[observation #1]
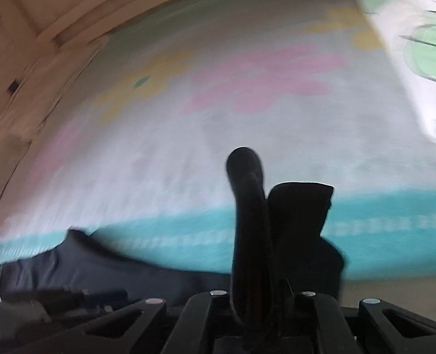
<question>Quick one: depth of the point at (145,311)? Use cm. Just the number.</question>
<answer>7.9</answer>
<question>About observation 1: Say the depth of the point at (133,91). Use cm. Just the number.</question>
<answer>76.2</answer>
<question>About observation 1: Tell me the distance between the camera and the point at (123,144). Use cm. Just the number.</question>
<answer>60.2</answer>
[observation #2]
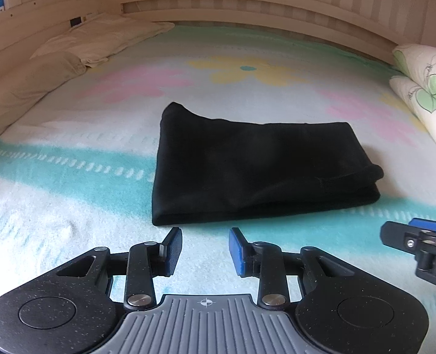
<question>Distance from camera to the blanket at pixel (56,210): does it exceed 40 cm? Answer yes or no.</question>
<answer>No</answer>
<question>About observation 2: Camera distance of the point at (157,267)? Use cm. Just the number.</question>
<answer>10.0</answer>
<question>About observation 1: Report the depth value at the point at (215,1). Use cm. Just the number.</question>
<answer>100.6</answer>
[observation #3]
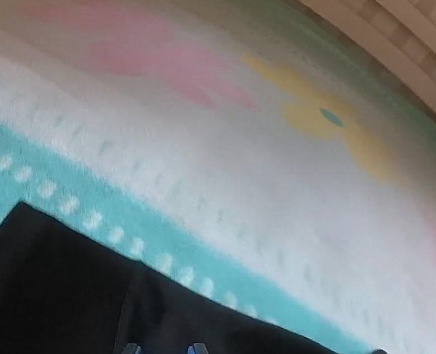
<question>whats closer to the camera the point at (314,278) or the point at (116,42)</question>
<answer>point at (314,278)</answer>
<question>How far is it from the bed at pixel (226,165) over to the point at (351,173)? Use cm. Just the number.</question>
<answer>25.4</answer>
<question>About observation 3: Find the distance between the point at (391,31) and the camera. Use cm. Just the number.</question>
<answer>119.8</answer>
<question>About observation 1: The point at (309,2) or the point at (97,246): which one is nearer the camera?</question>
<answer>point at (97,246)</answer>
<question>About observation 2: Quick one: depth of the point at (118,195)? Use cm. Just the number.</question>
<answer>28.5</answer>
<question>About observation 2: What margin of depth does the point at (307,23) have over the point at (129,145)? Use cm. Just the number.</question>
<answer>59.8</answer>
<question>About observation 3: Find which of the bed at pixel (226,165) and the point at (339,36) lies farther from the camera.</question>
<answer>point at (339,36)</answer>
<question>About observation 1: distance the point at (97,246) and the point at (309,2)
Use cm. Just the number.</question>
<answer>80.3</answer>
